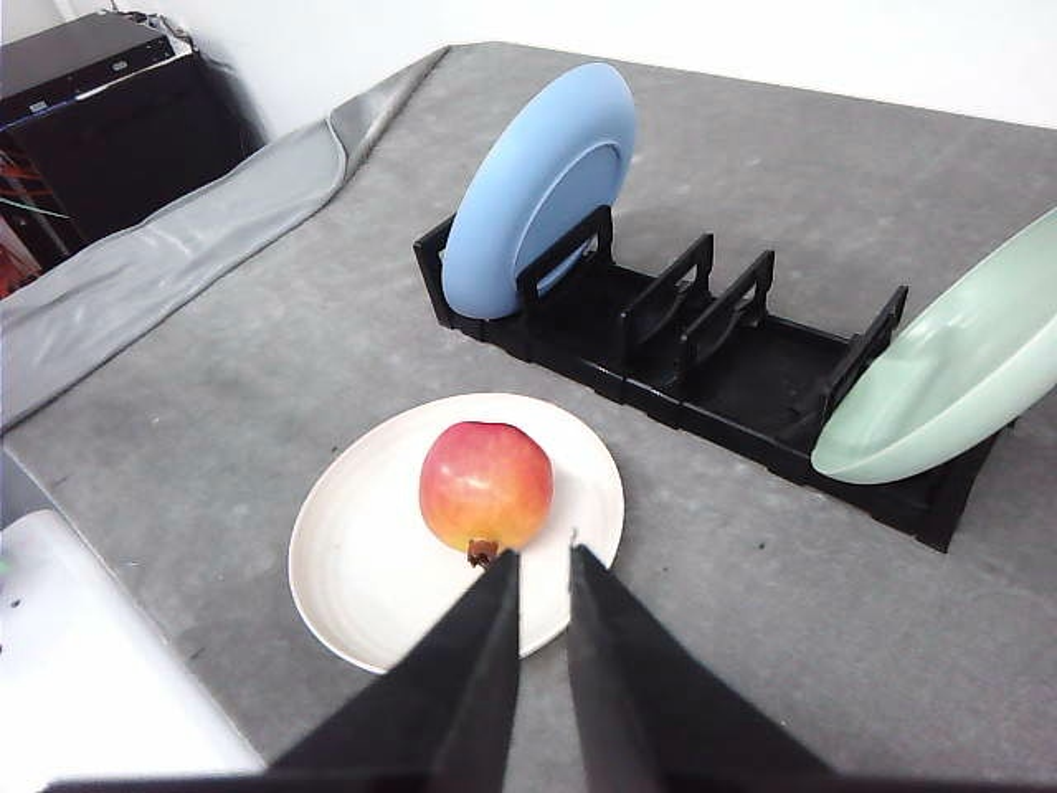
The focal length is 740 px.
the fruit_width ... 7.6 cm
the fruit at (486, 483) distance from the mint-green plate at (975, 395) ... 23.6 cm
